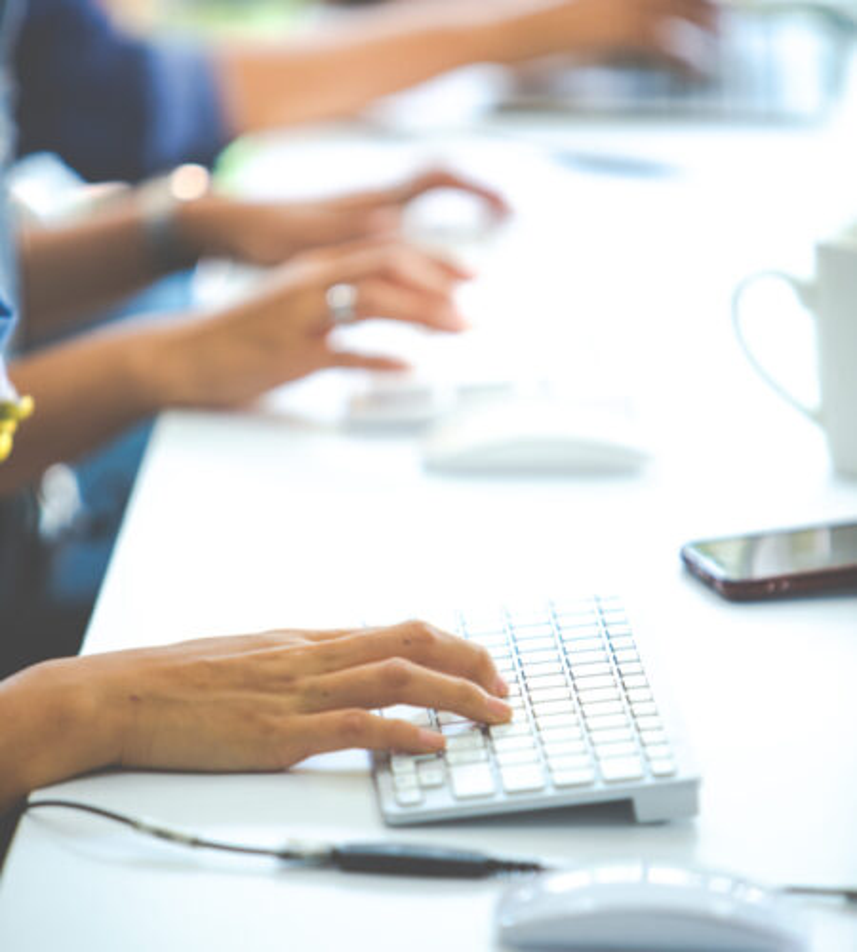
Query: How long would a straight line from the white keyboard located at (553, 726) to the surface at (768, 638) be? Use a full sentence.
Result: Measured in 3D, the distance from the white keyboard located at (553, 726) to the surface at (768, 638) is 122 mm.
Query: Which is the more faraway one, the white computer mouse located at (532, 438) or the surface at (69, 817)? Use a full sentence.
Result: In terms of distance to the camera, between the white computer mouse located at (532, 438) and the surface at (69, 817) the larger belongs to the white computer mouse located at (532, 438).
Query: Depth-wise, the surface at (768, 638) or the black cable located at (322, 853): which comes first? Use a full sentence.
Result: Checking the surface at (768, 638) against the black cable located at (322, 853), the one with less depth is the black cable located at (322, 853).
Query: Camera distance of the white keyboard located at (553, 726)? Use a full sentence.
Result: Measured from the camera, the white keyboard located at (553, 726) is 819 mm away.
Query: What distance is the surface at (225, 381) from the camera at? Use a full sentence.
Result: The surface at (225, 381) lies at roughly 1157 mm from the camera.
